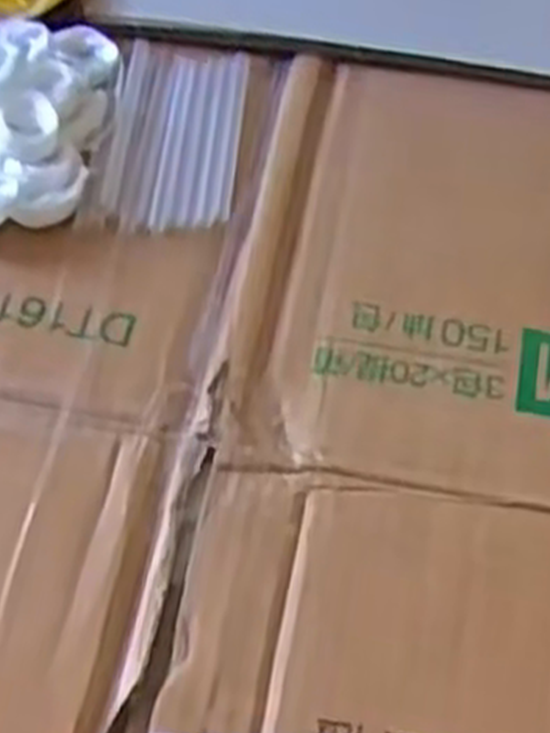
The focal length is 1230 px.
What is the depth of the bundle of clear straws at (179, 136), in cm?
43.6
